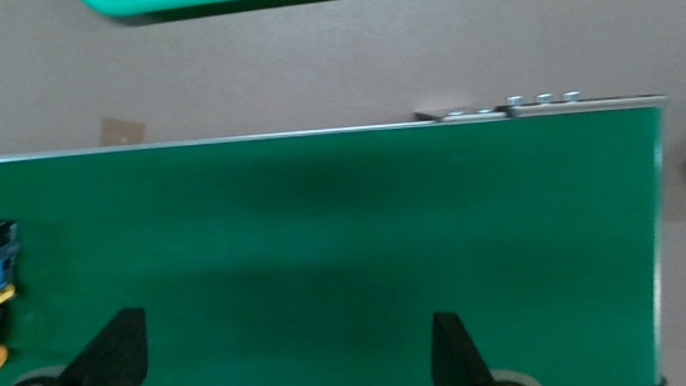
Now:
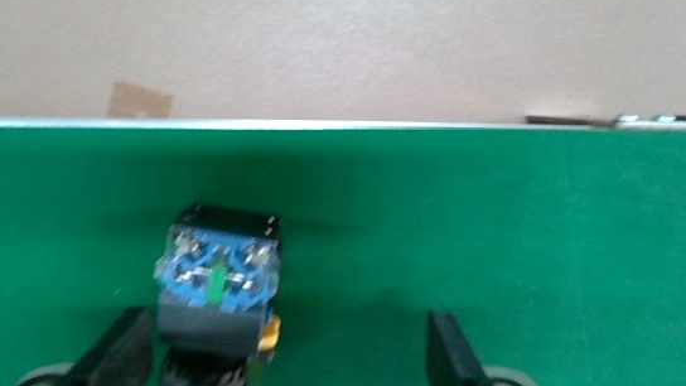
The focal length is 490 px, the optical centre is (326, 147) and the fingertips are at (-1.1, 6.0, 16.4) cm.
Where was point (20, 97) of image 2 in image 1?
[37, 136]
